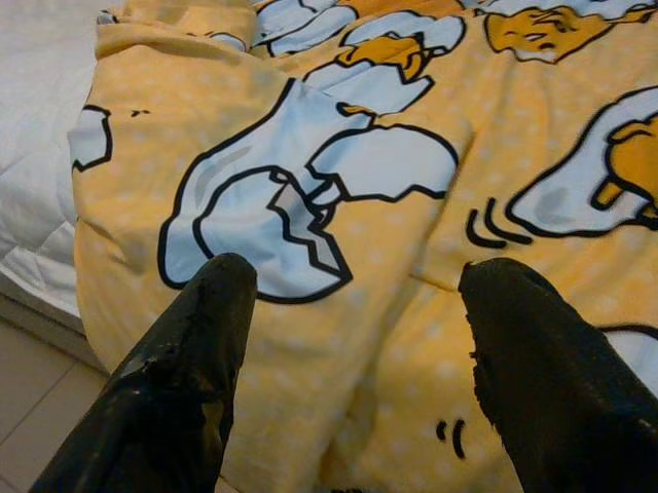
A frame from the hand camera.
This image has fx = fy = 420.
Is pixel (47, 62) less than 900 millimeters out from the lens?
Yes.
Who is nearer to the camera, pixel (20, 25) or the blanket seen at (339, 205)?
blanket seen at (339, 205)
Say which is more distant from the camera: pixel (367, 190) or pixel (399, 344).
pixel (367, 190)
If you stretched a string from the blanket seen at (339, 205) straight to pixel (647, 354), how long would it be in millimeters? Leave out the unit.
199
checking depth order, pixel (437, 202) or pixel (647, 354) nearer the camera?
pixel (647, 354)
